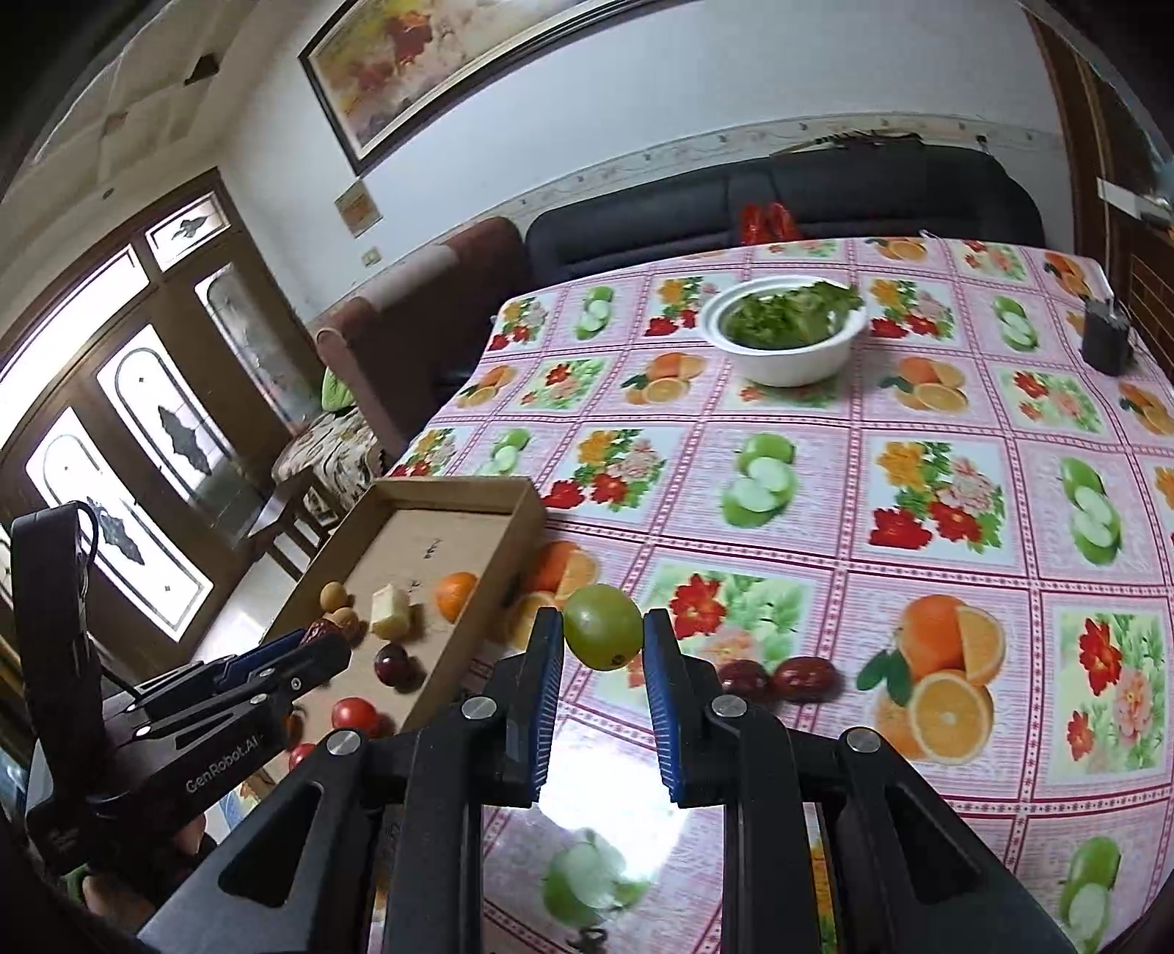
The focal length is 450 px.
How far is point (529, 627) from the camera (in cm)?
27.8
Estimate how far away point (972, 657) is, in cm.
15.6
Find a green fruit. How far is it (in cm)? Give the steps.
Pixel: (601, 621)
Endpoints: (601, 584), (605, 670)
Span in pixels = sqrt((605 - 601)^2 + (670 - 584)^2) = 86 px
True span: about 2.4 cm
Depth = focal length * true span / span in pixels = 450 * 2.4 / 86 = 12.6 cm
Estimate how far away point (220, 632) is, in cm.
199.9
